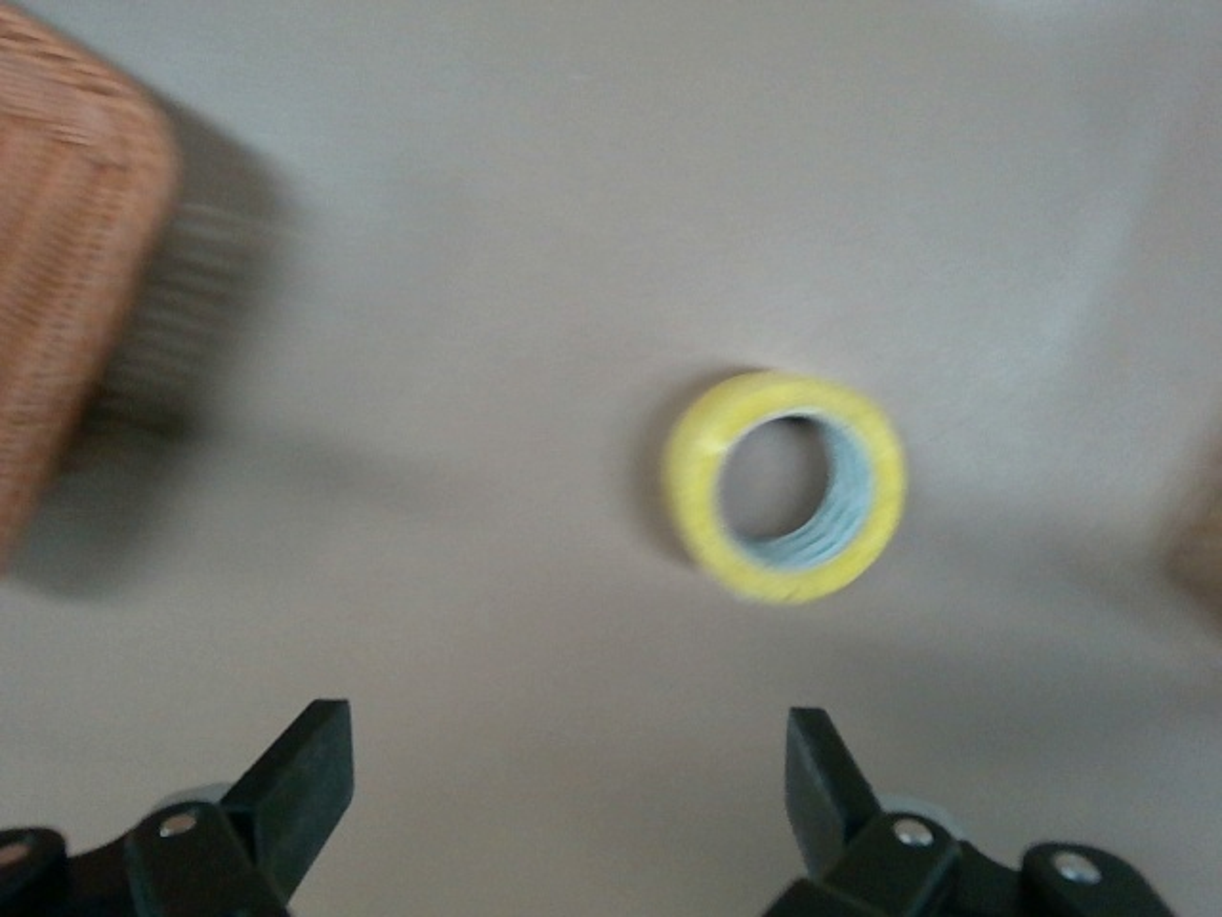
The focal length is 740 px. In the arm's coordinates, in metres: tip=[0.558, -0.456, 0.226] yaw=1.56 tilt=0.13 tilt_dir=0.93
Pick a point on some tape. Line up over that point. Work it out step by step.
Tape: pixel (785, 488)
Going straight down, the gripper lands at: (552, 514)
Offset right in the image ≈ 0.126 m
Offset up in the image ≈ 0.009 m
Image right, in the arm's axes = (cos(yaw), sin(yaw)) = (cos(1.56), sin(1.56)) = (0.011, 1.000)
Image up, in the arm's axes = (-sin(yaw), cos(yaw)) = (-1.000, 0.011)
Move = offset right × image right + offset up × image up = 0.126 × (0.011, 1.000) + 0.009 × (-1.000, 0.011) = (-0.008, 0.126) m
New position = tip + move = (0.558, -0.456) + (-0.008, 0.126) = (0.550, -0.330) m
Length of the move = √((-0.008)² + 0.126²) = 0.126 m
Lined up to begin with (within 0.02 m)? 0.126 ≥ 0.02, so no
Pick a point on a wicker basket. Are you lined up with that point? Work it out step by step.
Wicker basket: pixel (67, 230)
Going straight down, the gripper lands at: (552, 514)
Offset right in the image ≈ -0.218 m
Offset up in the image ≈ 0.145 m
Image right, in the arm's axes = (cos(yaw), sin(yaw)) = (cos(1.56), sin(1.56)) = (0.011, 1.000)
Image up, in the arm's axes = (-sin(yaw), cos(yaw)) = (-1.000, 0.011)
Move = offset right × image right + offset up × image up = -0.218 × (0.011, 1.000) + 0.145 × (-1.000, 0.011) = (-0.147, -0.216) m
New position = tip + move = (0.558, -0.456) + (-0.147, -0.216) = (0.411, -0.672) m
Length of the move = √((-0.147)² + (-0.216)²) = 0.261 m
Lined up (within 0.02 m)? 0.261 ≥ 0.02, so no
